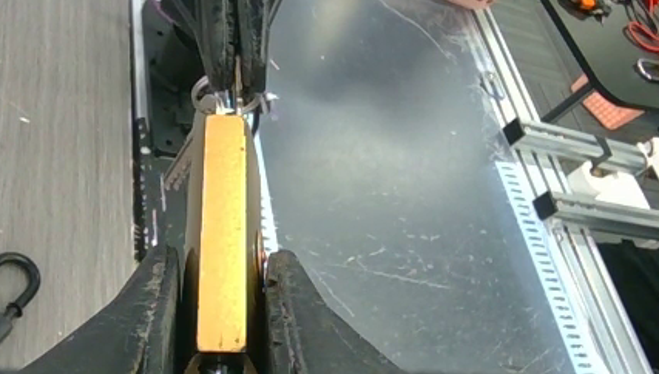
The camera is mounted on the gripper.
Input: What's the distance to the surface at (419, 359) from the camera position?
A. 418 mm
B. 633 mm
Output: B.
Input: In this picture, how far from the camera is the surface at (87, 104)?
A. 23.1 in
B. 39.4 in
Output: A.
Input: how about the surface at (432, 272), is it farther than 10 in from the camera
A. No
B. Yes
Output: B.
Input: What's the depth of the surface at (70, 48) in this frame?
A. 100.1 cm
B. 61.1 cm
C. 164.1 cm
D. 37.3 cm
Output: B.
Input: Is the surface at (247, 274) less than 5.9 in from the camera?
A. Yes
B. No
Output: A.
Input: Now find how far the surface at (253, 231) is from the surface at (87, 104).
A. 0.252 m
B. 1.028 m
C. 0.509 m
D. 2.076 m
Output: C.
